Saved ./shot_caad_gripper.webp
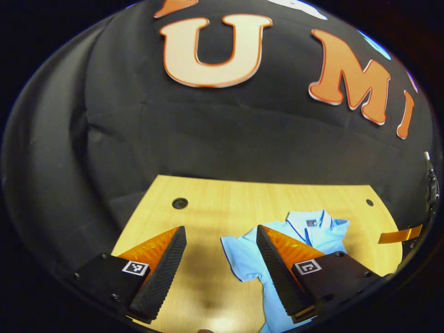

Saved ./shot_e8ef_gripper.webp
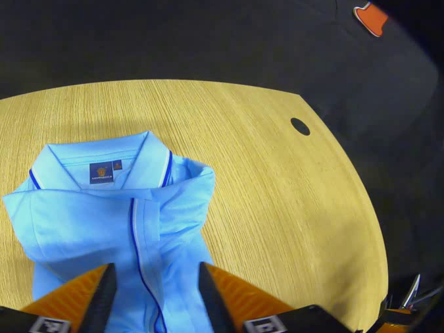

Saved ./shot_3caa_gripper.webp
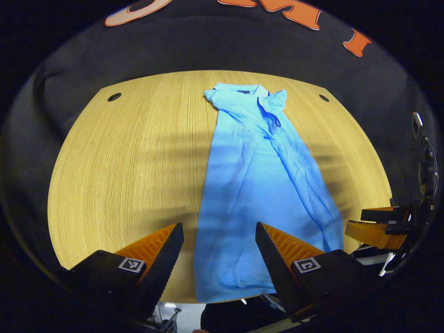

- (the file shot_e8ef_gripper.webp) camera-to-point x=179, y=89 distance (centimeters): 37.0
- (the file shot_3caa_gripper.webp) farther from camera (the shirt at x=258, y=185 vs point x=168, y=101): point x=168, y=101
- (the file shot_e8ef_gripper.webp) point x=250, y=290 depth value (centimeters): 10.7
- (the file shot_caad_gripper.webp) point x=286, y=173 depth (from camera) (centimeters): 48.9
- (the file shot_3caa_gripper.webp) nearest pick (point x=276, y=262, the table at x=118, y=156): point x=276, y=262
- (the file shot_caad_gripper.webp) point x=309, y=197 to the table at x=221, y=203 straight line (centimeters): 32.7
